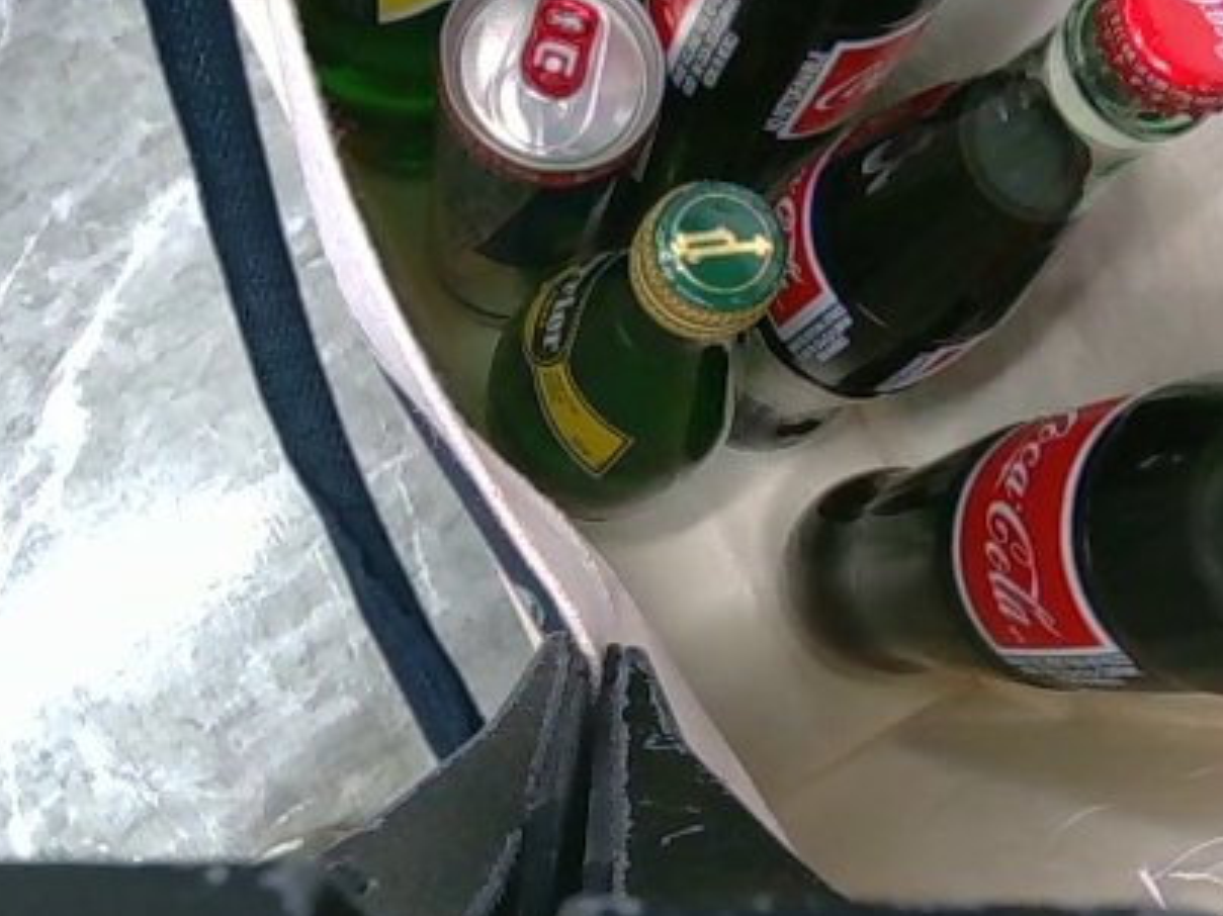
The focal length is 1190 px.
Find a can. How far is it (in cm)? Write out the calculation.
Location: (550, 53)
Endpoints: (443, 132), (649, 142)
Span in the image = √((649 − 443)² + (142 − 132)²) = 206 px
Physical span ≈ 4.7 cm
Depth = focal length × physical span / span in the image = 1190 × 4.7 / 206 = 27.2 cm
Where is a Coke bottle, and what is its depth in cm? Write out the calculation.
Location: (930, 216)
Endpoints: (921, 94), (1039, 271)
Span in the image = √((1039 − 921)² + (271 − 94)²) = 213 px
Physical span ≈ 4.2 cm
Depth = focal length × physical span / span in the image = 1190 × 4.2 / 213 = 23.5 cm
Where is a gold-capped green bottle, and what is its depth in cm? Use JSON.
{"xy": [611, 368], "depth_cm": 26.3}
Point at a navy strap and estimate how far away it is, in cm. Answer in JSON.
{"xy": [268, 286], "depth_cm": 38.2}
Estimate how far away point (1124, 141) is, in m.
0.188
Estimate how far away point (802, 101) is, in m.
0.269
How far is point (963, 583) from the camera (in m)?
0.261
